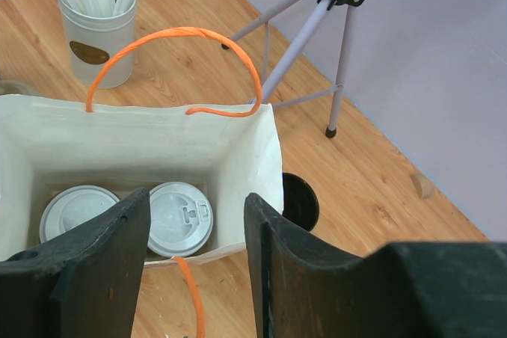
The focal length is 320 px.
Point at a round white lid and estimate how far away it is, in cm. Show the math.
Location: (180, 205)
Edges: (179, 255), (182, 182)
Apparent span = √((182 − 179)² + (255 − 182)²) = 73 px
Actual span ≈ 8.5 cm
Depth = focal length × actual span ÷ apparent span = 320 × 8.5 ÷ 73 = 37.3 cm
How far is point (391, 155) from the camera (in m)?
0.65
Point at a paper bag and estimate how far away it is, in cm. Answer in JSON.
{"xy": [43, 147], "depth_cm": 31.1}
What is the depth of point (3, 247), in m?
0.25
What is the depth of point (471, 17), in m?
0.47
